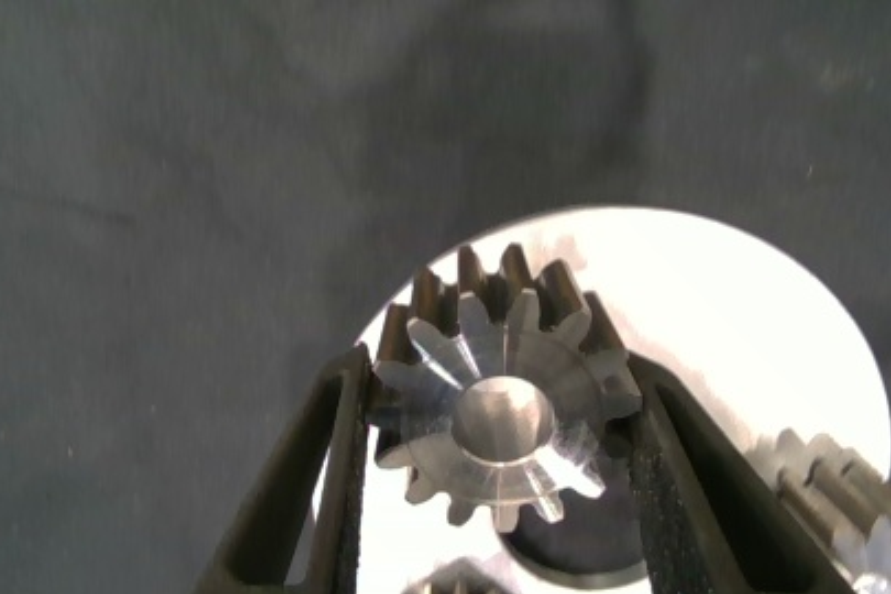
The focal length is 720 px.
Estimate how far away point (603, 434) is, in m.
0.11
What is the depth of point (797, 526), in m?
0.09
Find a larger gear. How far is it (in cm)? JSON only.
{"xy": [504, 359], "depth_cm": 10.5}
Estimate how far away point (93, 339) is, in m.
0.17
